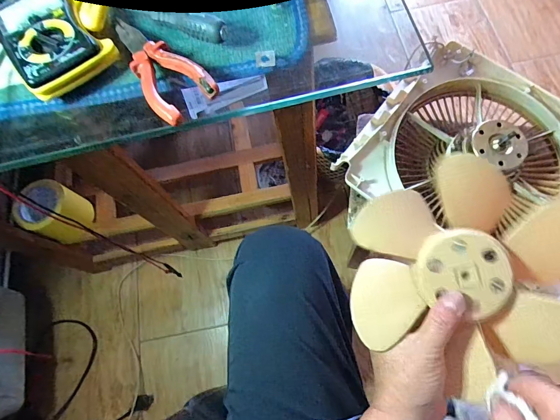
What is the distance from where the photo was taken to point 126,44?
32.3 centimetres

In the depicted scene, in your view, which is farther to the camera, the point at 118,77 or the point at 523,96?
the point at 523,96

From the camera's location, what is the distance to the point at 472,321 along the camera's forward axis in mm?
334

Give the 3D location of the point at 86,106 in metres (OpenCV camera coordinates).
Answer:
(-0.172, -0.093, 0.326)

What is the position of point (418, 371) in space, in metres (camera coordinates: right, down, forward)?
(0.127, 0.148, 0.318)

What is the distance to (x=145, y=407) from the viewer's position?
853 mm

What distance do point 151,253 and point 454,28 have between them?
1.176 meters

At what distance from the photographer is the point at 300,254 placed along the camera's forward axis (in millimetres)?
404

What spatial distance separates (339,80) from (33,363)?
0.978 meters

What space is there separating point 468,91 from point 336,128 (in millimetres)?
391

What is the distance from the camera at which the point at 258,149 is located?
2.789 feet

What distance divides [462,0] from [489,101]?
2.826ft

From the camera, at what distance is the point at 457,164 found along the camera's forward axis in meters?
0.350

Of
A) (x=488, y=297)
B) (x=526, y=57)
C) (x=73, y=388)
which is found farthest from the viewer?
(x=526, y=57)

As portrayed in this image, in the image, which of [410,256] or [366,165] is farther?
[366,165]

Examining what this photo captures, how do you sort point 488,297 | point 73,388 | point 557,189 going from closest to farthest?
point 488,297 < point 557,189 < point 73,388

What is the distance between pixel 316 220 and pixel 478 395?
613mm

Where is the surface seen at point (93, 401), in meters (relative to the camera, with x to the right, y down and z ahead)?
(-0.450, 0.464, 0.881)

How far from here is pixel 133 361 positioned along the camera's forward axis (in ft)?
2.932

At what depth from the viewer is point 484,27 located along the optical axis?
114.6 cm

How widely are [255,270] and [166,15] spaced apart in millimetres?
267

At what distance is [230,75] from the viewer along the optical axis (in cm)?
33.1

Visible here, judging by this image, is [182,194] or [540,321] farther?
[182,194]
